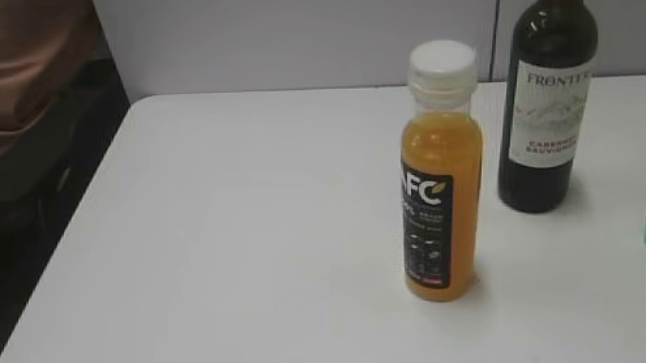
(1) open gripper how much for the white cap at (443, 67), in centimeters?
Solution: About 3.7 centimeters
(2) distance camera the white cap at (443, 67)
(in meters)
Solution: About 0.348 meters
